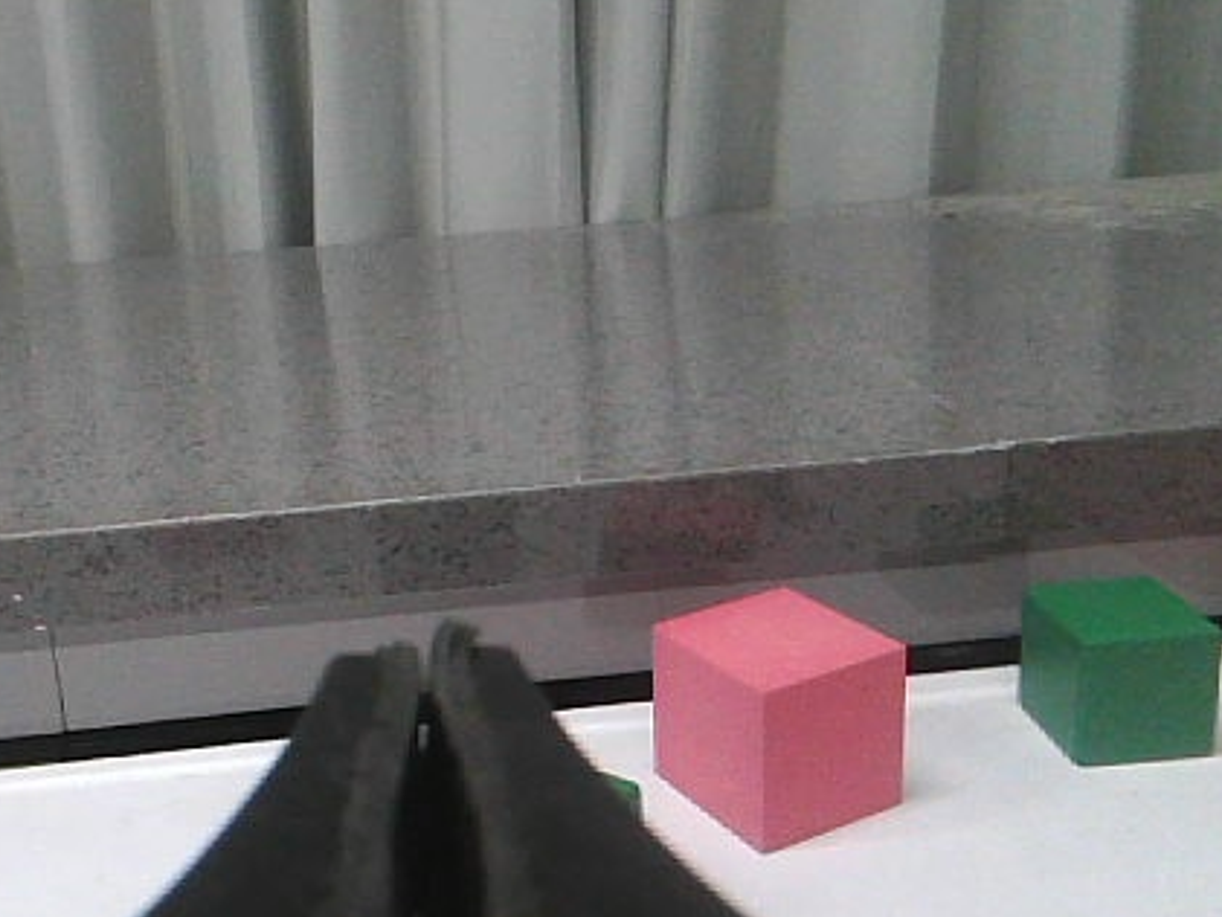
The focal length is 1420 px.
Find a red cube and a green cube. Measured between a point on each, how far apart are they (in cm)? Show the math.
Red cube: at (782, 695), depth: about 45.4 cm
Green cube: at (1118, 674), depth: about 49.3 cm
Gap in the image plane: about 12.5 cm
Depth gap = 49.3 - 45.4 = 3.9 cm
Distance = sqrt(gap in the image plane^2 + depth gap^2) = sqrt(12.5^2 + 3.9^2) = 13.1 cm
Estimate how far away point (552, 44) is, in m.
1.116
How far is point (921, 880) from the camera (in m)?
0.450
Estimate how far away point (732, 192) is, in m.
1.188
